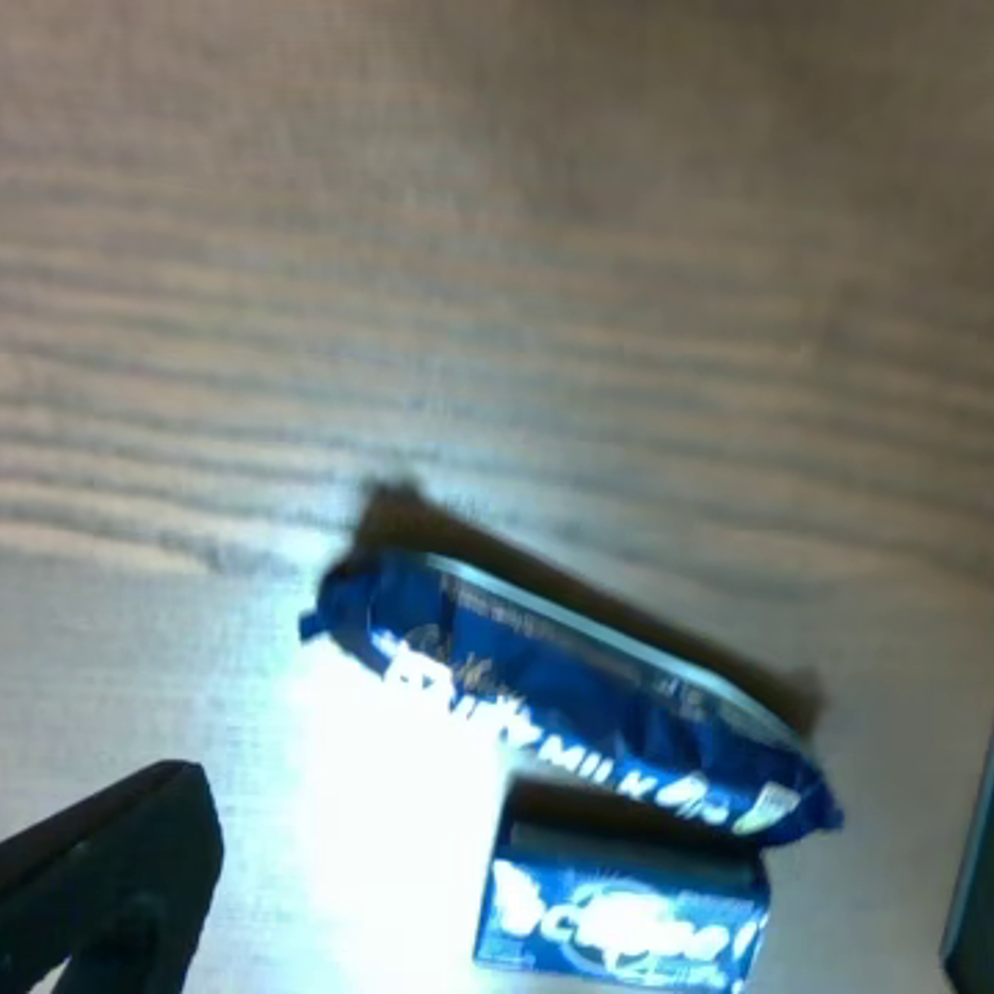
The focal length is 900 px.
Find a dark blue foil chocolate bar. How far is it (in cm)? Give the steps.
Pixel: (628, 716)
Edges: (327, 586), (838, 809)
Size in pixels = √((838 − 327)² + (809 − 586)²) = 558 px
True size ≈ 14.3 cm
Depth = focal length × true size / size in pixels = 900 × 14.3 / 558 = 23.1 cm
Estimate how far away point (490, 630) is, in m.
0.220
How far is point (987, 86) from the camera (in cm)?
21.2
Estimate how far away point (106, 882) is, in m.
0.077
